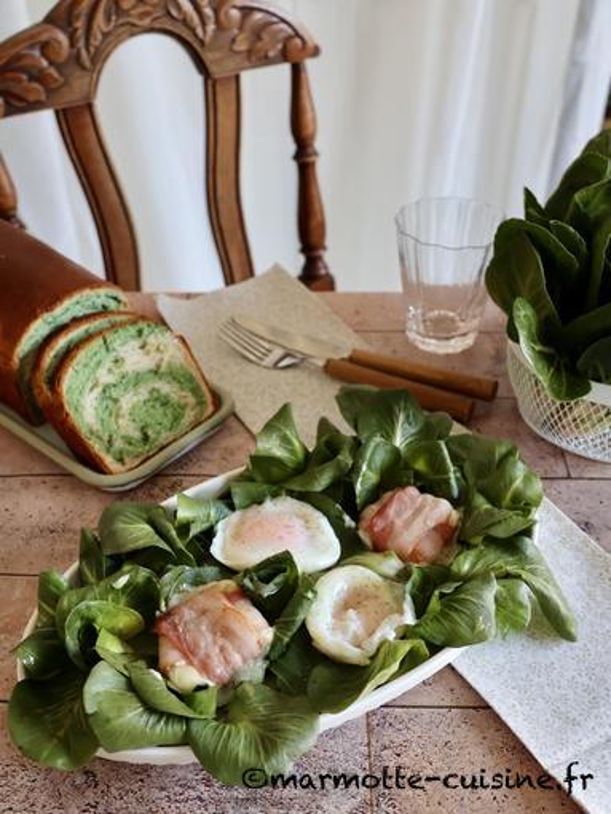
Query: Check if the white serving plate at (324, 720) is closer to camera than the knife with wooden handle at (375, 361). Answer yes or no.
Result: yes
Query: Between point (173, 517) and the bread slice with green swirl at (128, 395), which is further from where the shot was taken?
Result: the bread slice with green swirl at (128, 395)
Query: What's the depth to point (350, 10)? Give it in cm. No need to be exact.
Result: 135 cm
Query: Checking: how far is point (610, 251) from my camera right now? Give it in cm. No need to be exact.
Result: 82 cm
